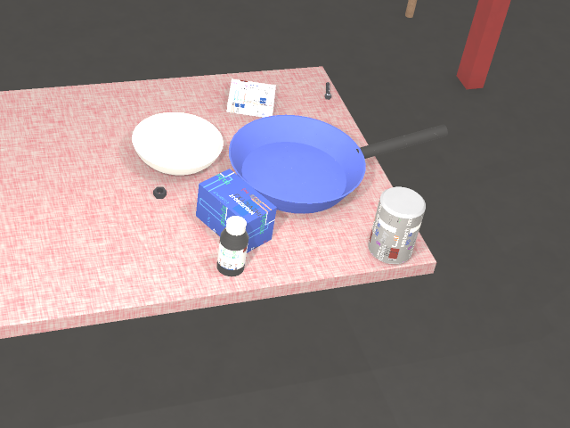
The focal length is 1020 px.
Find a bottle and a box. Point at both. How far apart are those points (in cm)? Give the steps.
Bottle: at (232, 247), depth ≈ 155.8 cm
Box: at (251, 98), depth ≈ 191.2 cm
Offset in the image plane ≈ 26.7 cm
Depth offset = 191.2 − 155.8 = 35.4 cm
Straight-line distance = √(offset in the image plane² + depth offset²) = √(26.7² + 35.4²) = 44.3 cm
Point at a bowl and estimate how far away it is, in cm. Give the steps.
Pixel: (177, 143)
Opposite edges: (133, 143), (223, 143)
Size in the image = 223 − 133 = 90 px
Physical size ≈ 15.5 cm
Distance = focal length × physical size ÷ size in the image = 1020 × 15.5 ÷ 90 = 175.7 cm
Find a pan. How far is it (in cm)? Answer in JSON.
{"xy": [307, 160], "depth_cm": 183.4}
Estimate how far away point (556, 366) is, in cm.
239.1
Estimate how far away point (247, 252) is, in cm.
164.3
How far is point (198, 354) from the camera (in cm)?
227.5
